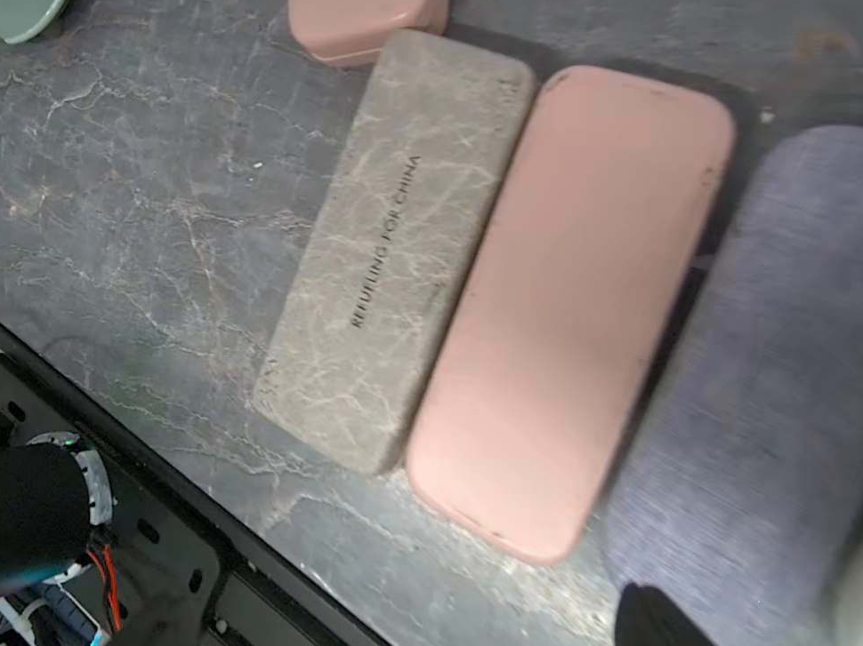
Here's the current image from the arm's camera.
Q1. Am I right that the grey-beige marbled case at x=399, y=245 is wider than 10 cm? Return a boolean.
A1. false

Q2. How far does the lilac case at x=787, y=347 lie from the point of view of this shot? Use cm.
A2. around 17.4 cm

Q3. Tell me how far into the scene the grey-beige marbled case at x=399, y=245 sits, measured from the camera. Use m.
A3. around 0.231 m

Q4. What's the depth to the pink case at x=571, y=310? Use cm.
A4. around 20.8 cm

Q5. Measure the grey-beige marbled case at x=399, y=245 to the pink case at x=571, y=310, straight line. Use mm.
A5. around 68 mm

